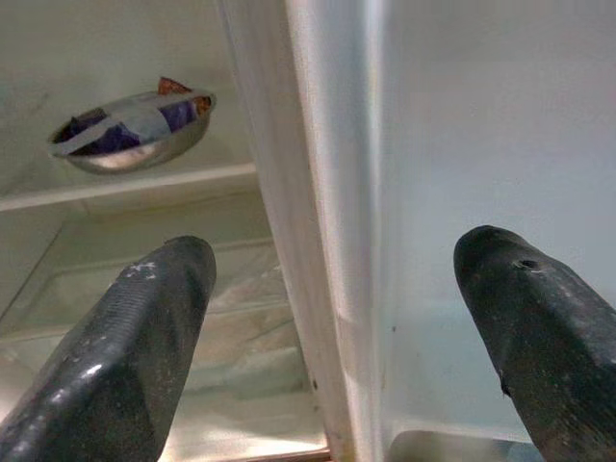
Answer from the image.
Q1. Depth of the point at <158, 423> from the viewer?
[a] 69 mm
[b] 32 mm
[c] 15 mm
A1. a

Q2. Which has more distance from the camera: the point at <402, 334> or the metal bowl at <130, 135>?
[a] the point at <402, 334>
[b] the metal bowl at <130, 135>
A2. b

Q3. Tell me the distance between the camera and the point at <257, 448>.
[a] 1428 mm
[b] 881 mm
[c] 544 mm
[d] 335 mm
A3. c

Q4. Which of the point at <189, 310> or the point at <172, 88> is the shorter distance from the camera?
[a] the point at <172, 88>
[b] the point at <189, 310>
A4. b

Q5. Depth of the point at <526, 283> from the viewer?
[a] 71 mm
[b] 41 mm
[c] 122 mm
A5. a

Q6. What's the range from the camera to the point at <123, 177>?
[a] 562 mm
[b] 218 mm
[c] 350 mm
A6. c

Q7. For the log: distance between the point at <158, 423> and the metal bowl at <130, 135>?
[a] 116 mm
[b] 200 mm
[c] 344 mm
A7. c

